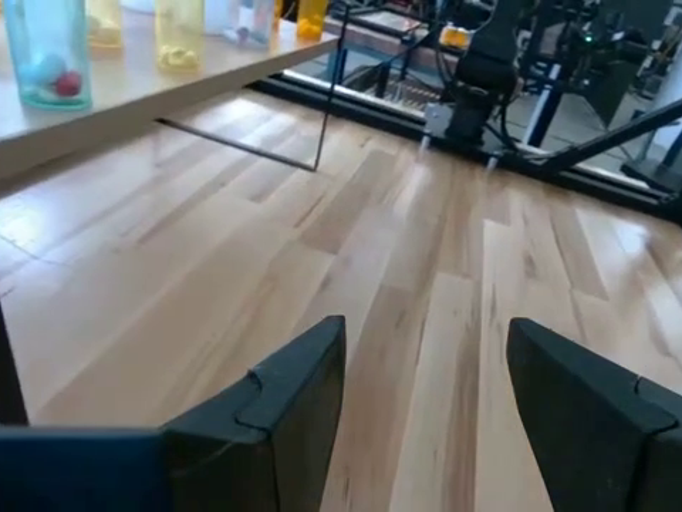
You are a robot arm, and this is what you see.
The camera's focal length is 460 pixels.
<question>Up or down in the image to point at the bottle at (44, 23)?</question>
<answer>up</answer>
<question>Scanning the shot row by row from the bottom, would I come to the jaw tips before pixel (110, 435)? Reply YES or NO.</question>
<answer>NO</answer>
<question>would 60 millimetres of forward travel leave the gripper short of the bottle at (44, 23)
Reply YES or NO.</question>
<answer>YES</answer>
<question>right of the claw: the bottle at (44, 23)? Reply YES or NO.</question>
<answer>NO</answer>
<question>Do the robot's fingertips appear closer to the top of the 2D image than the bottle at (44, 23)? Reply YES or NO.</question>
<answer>NO</answer>
